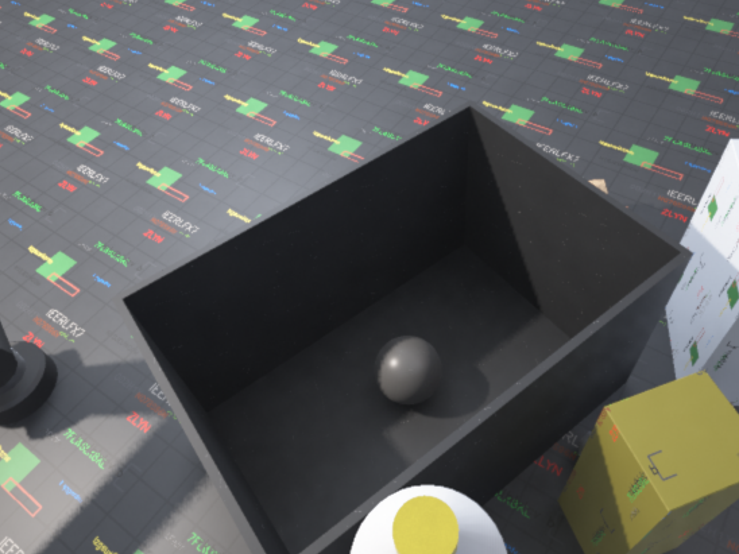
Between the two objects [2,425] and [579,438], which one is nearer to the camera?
[579,438]

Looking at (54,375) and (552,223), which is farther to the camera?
(54,375)

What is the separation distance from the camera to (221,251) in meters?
0.512

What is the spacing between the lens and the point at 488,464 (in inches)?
18.74

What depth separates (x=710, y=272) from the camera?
1.804ft

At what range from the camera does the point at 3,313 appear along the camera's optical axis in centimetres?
76.9

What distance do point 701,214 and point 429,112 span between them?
1.529 ft

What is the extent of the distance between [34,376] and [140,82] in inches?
23.36

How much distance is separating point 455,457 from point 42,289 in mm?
624

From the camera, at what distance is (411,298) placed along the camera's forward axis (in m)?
0.716

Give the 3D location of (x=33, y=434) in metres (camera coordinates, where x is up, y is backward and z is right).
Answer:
(-0.170, -0.663, -0.363)

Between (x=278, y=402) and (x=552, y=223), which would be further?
(x=278, y=402)

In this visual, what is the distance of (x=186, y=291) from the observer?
519 mm

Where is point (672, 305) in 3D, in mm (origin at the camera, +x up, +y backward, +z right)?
(-32, -652, 339)

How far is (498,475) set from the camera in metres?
0.524

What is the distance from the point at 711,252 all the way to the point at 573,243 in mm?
129

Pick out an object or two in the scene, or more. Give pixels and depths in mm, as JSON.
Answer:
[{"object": "ball", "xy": [407, 370], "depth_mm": 586}]

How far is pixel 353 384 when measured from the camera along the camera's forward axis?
656mm
